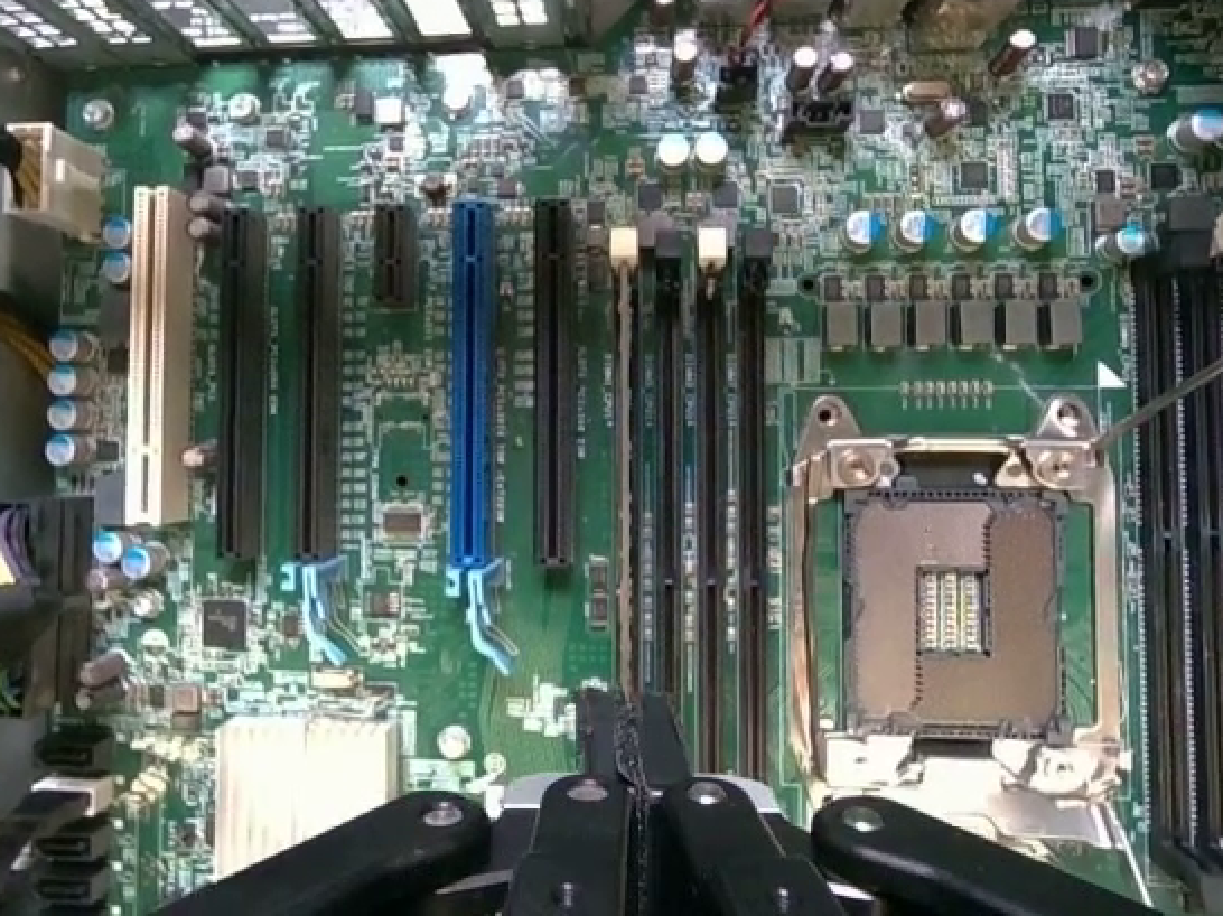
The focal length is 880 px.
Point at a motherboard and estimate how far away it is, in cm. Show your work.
Pixel: (491, 388)
Opposite edges: (48, 453), (1147, 446)
Size in the image = sqrt((1147 - 48)**2 + (453 - 446)**2) = 1099 px
Actual size ~ 27.3 cm
Depth = focal length * actual size / size in the image = 880 * 27.3 / 1099 = 21.9 cm
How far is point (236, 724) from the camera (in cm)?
22.0
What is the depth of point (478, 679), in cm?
22.2
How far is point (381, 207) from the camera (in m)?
0.221
